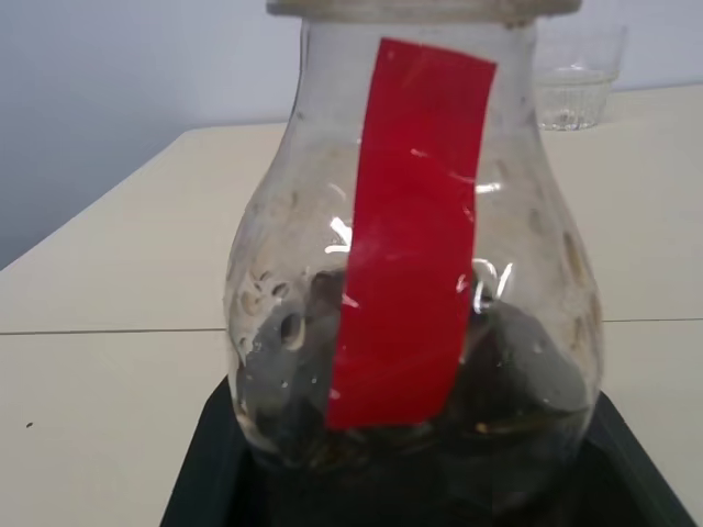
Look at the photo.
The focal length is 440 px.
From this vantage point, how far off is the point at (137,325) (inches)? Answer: 9.1 inches or so.
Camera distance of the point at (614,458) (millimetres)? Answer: It's roughly 63 millimetres from the lens.
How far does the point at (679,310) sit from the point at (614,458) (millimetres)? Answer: My estimate is 175 millimetres.
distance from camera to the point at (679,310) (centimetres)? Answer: About 19.6 centimetres from the camera.
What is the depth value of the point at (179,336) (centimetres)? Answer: I'd estimate 21.8 centimetres.
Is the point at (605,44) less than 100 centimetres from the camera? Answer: Yes.
